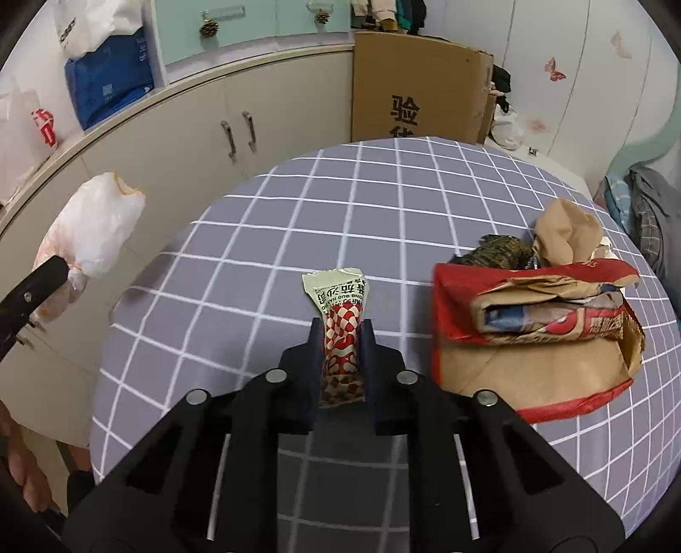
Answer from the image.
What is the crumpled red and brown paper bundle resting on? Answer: A grey table with white grid lines
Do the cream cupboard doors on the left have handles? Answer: Yes, they do
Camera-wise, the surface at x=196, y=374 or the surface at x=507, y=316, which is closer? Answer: surface at x=507, y=316
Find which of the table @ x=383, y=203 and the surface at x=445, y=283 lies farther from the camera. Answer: table @ x=383, y=203
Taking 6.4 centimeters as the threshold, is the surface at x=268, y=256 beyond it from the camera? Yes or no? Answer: yes
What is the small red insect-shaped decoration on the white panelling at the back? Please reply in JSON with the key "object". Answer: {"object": "butterfly"}
